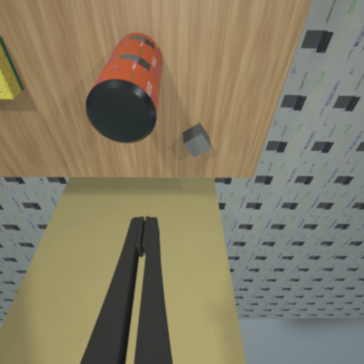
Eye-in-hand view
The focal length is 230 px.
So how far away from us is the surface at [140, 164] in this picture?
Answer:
38.3 cm
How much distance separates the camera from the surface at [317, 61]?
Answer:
112.8 cm
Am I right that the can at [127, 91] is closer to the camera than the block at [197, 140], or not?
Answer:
yes
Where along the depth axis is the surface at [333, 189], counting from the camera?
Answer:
178.1 cm
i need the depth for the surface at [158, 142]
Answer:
35.3 cm
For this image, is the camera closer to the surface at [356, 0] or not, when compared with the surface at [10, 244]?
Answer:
yes
